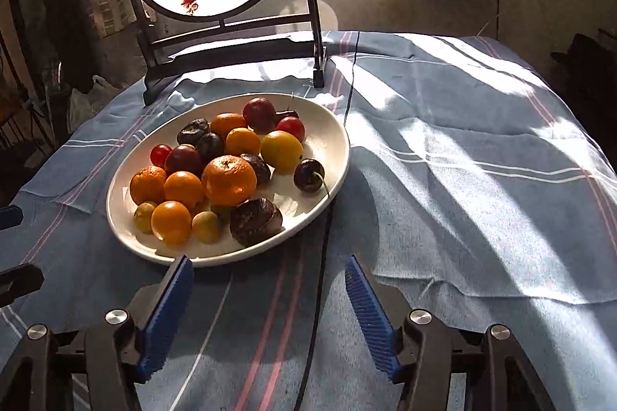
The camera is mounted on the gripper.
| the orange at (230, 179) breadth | 2 inches. |
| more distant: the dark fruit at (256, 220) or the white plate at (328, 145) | The white plate. |
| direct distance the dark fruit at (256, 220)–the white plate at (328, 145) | 5 inches. |
